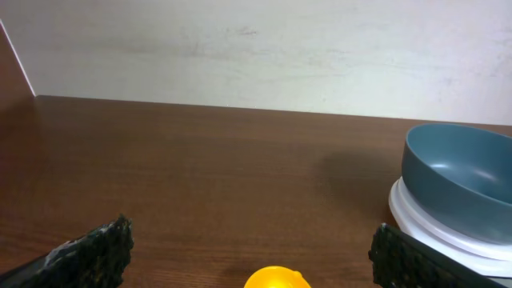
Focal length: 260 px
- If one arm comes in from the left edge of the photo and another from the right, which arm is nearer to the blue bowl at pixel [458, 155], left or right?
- right
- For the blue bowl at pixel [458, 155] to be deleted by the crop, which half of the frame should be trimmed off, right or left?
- right
